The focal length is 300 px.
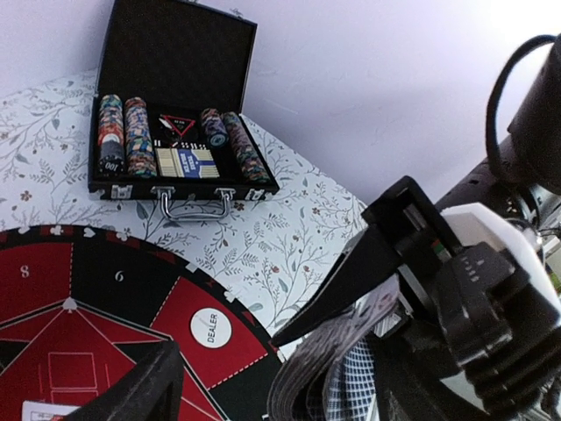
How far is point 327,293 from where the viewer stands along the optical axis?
0.128 m

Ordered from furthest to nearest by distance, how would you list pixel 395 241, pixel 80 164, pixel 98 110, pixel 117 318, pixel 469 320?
pixel 98 110 > pixel 80 164 > pixel 117 318 > pixel 395 241 > pixel 469 320

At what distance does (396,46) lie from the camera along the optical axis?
0.518 m

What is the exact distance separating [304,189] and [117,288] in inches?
15.90

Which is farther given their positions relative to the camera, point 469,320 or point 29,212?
point 29,212

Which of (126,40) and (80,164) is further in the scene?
(126,40)

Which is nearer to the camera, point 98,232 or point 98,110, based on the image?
point 98,232

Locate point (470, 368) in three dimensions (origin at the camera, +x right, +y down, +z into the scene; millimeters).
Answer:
(38, 32, 45)

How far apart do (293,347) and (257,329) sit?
0.172ft

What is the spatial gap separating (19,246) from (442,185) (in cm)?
77.2

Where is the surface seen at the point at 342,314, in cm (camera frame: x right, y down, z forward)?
(2.8, 4.6, 12.1)

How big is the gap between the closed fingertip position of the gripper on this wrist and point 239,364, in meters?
0.240

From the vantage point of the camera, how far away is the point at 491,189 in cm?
12.9

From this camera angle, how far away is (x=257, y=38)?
2.051 ft

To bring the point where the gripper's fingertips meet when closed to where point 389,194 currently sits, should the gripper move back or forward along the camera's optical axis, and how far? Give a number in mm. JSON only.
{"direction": "forward", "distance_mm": 38}

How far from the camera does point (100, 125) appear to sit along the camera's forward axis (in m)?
0.381

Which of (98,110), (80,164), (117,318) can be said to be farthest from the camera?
(98,110)

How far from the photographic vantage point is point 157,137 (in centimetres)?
44.4

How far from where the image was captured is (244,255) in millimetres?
408

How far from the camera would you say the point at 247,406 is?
0.874 ft

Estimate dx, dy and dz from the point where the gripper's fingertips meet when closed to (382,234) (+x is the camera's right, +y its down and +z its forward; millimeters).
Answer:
(47, -39, 36)

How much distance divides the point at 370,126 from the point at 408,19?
9.95 inches

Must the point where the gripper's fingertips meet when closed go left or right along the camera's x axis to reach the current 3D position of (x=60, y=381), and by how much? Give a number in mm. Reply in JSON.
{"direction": "left", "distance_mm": 199}

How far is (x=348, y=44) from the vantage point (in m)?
0.556

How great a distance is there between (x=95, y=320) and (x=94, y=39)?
1.724 feet

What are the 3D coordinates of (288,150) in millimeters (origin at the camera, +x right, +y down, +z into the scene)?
(25, -126, 661)

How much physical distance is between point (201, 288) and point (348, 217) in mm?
363
